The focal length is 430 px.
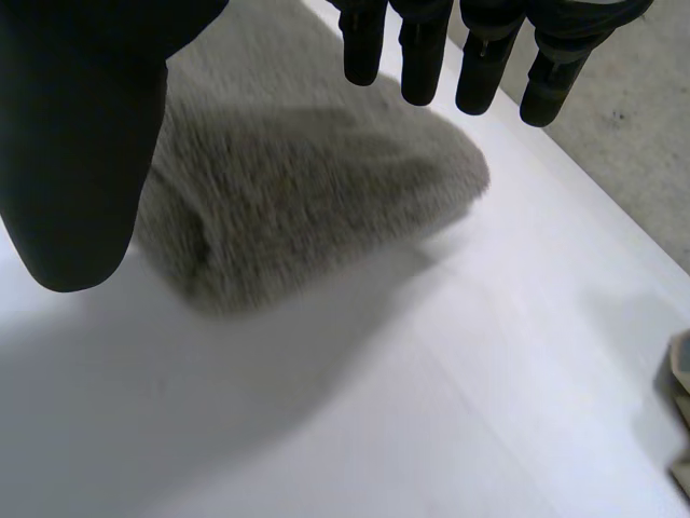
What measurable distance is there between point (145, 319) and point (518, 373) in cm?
16.7

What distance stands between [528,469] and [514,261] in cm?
14.2

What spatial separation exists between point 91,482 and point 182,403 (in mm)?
26

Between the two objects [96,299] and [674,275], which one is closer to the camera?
[96,299]

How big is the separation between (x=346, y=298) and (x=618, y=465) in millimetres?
157

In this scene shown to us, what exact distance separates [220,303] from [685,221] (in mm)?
637

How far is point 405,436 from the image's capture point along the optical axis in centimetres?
14.5

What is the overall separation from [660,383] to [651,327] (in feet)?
0.249

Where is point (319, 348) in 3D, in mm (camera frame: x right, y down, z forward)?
(-8, 32, 149)

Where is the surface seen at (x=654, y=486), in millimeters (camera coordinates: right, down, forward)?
(153, 112, 205)

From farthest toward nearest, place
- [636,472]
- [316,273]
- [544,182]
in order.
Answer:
[544,182]
[636,472]
[316,273]

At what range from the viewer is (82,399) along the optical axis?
101mm

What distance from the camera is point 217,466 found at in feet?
0.354

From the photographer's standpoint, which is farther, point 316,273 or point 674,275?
point 674,275

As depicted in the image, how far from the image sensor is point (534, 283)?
27.1 centimetres

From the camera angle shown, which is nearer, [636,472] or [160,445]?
[160,445]

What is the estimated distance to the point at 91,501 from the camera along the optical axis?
9.0 centimetres

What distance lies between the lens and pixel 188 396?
115 mm

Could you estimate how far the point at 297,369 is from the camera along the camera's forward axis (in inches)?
5.45

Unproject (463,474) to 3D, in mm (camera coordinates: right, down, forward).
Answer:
(43, 77, 148)

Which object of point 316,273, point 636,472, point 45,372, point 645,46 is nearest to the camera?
point 45,372

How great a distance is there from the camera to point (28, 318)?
0.345 ft

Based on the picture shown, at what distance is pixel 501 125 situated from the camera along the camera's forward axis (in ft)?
1.598
